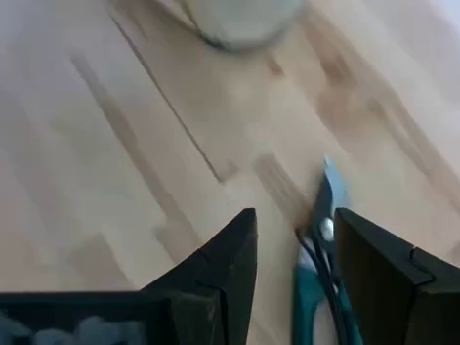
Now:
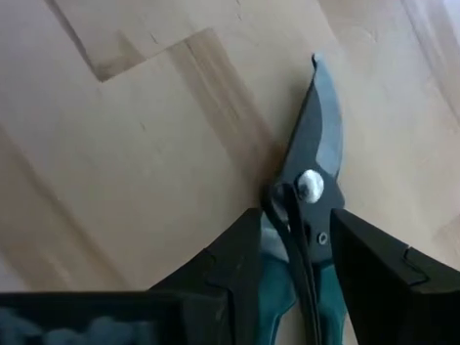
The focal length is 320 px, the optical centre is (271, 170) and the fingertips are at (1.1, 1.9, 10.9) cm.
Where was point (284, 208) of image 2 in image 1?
[311, 241]
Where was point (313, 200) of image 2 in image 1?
[331, 237]
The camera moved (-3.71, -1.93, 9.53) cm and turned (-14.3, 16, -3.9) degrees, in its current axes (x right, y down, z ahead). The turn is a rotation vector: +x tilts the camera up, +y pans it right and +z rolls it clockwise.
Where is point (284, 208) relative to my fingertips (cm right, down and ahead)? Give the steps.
In image 1: (311, 241)
Lens distortion: small
Without the rotation = (311, 241) rotated by (14.3, -16, 3.9) degrees = (219, 159)
Parallax in x = 219 − 284 = -65 px
Pixels from centre = 219 − 271 = -52 px
Depth = (focal length × move right − pixels from centre × move ahead) / parallax = (320 × (-3.71) − (-52) × 9.53) / (-65) = (-1187.2 − (-495.56)) / (-65) = -691.64 / (-65) = 10.6 cm
Right of the camera = (x − centre x) × depth / focal length = (284 − 271) × 10.6 / 320 = 0.4 cm
Down from the camera = (y − centre y) × depth / focal length = (208 − 170) × 10.6 / 320 = 1.3 cm
Offset = (right, down, depth) − fingertips = (0.4, 1.3, 10.6) − (1.1, 1.9, 10.9) = (-0.7, -0.6, -0.3) cm
Would the fingertips close on that exact spot? yes
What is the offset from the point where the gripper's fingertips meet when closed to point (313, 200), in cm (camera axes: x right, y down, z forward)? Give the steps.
In image 1: (331, 237)
Lens distortion: small
Without the rotation = (331, 237) rotated by (14.3, -16, 3.9) degrees = (238, 156)
Parallax in x = 238 − 313 = -75 px
Pixels from centre = 238 − 271 = -33 px
Depth = (focal length × move right − pixels from centre × move ahead) / parallax = (320 × (-3.71) − (-33) × 9.53) / (-75) = (-1187.2 − (-314.49)) / (-75) = -872.71 / (-75) = 11.6 cm
Right of the camera = (x − centre x) × depth / focal length = (313 − 271) × 11.6 / 320 = 1.5 cm
Down from the camera = (y − centre y) × depth / focal length = (200 − 170) × 11.6 / 320 = 1.1 cm
Offset = (right, down, depth) − fingertips = (1.5, 1.1, 11.6) − (1.1, 1.9, 10.9) = (0.4, -0.8, 0.7) cm
Would the fingertips close on that exact spot? maybe
